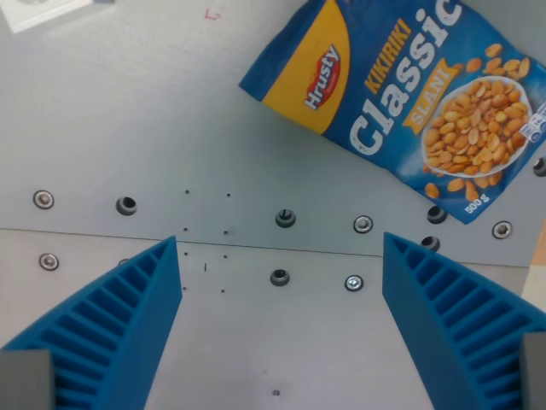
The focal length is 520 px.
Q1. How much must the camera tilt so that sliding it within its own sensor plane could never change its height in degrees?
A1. 21

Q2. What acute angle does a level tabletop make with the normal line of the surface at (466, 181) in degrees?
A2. 84

